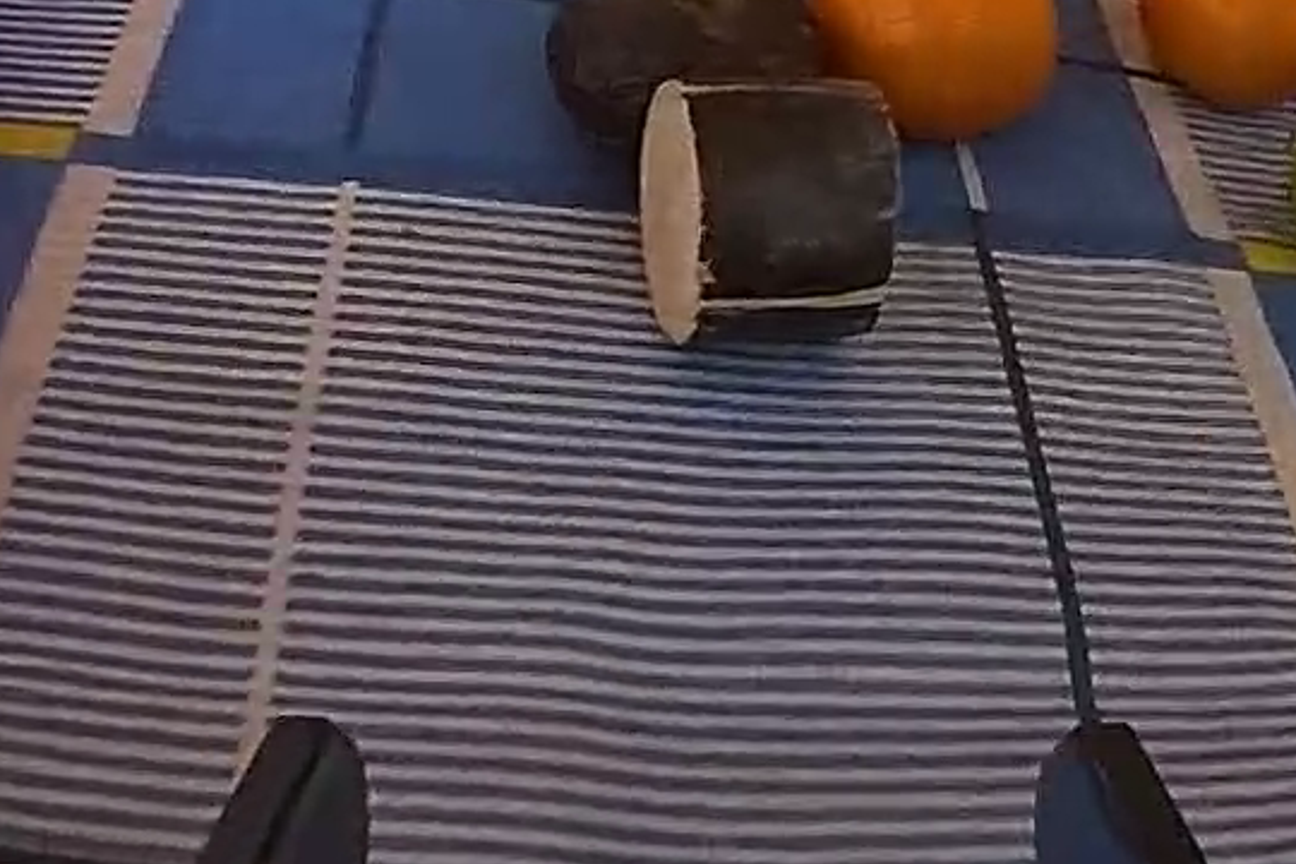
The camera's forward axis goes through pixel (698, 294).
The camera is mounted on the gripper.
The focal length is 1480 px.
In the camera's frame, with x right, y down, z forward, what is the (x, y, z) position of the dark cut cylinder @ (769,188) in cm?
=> (0.9, -2.0, 17.4)
